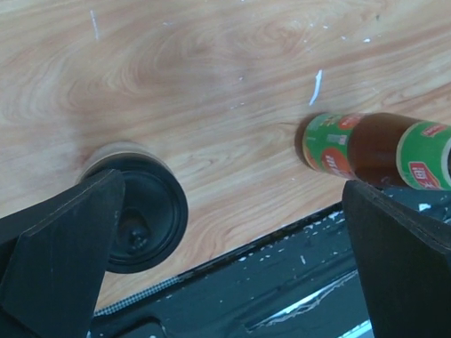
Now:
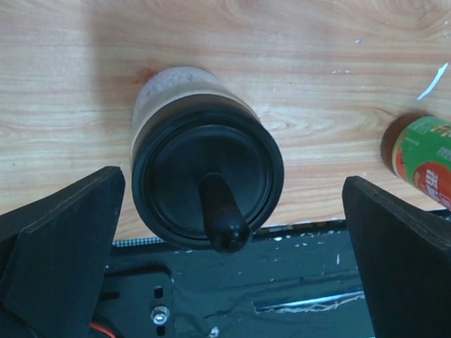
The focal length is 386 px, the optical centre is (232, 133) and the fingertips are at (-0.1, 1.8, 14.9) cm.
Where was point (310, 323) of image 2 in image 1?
[303, 326]
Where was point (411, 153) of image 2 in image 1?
[313, 148]
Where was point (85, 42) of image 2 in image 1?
[25, 151]
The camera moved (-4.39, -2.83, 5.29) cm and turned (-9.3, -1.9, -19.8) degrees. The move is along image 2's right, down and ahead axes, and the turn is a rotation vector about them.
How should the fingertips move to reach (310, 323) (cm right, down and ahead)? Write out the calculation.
Match in image 1: (303, 326)
Lens distortion: small
Corrected for the turn = (303, 326) rotated by (9.3, 1.9, 19.8) degrees = (256, 268)
Parallax in y = 268 − 323 = -55 px
Pixels from centre = 268 − 133 = 135 px
Depth = (focal length × move down − pixels from centre × move ahead) / parallax = (386 × (-2.83) − 135 × 5.29) / (-55) = (-1092.38 − 714.15) / (-55) = -1806.53 / (-55) = 32.8 cm
Right of the camera = (x − centre x) × depth / focal length = (310 − 232) × 32.8 / 386 = 6.6 cm
Down from the camera = (y − centre y) × depth / focal length = (323 − 133) × 32.8 / 386 = 16.1 cm
Offset = (right, down, depth) − fingertips = (6.6, 16.1, 32.8) − (-0.1, 1.8, 14.9) = (6.7, 14.3, 17.9) cm
Is that point where the fingertips would close? no
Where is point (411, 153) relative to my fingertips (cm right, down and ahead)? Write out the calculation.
Match in image 1: (313, 148)
Lens distortion: small
Corrected for the turn = (313, 148) rotated by (9.3, 1.9, 19.8) degrees = (327, 115)
Parallax in x = 327 − 411 = -84 px
Pixels from centre = 327 − 232 = 95 px
Depth = (focal length × move right − pixels from centre × move ahead) / parallax = (386 × (-4.39) − 95 × 5.29) / (-84) = (-1694.54 − 502.55) / (-84) = -2197.09 / (-84) = 26.2 cm
Right of the camera = (x − centre x) × depth / focal length = (411 − 232) × 26.2 / 386 = 12.1 cm
Down from the camera = (y − centre y) × depth / focal length = (153 − 133) × 26.2 / 386 = 1.4 cm
Offset = (right, down, depth) − fingertips = (12.1, 1.4, 26.2) − (-0.1, 1.8, 14.9) = (12.2, -0.4, 11.3) cm
Is that point where the fingertips would close? no
